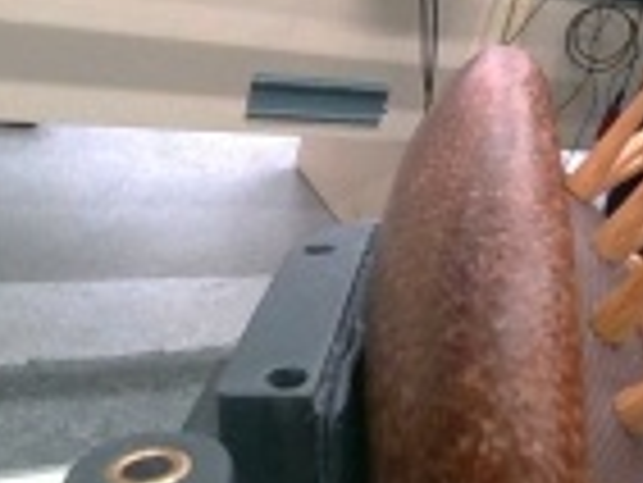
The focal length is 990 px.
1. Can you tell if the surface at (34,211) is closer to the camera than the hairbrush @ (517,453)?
no
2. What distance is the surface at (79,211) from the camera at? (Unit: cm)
roughly 179.3 cm
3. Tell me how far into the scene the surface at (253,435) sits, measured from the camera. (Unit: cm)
roughly 8.1 cm
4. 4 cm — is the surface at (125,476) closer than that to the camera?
no
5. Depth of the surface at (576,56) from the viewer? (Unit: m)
roughly 1.530 m
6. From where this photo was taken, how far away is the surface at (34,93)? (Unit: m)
roughly 1.318 m
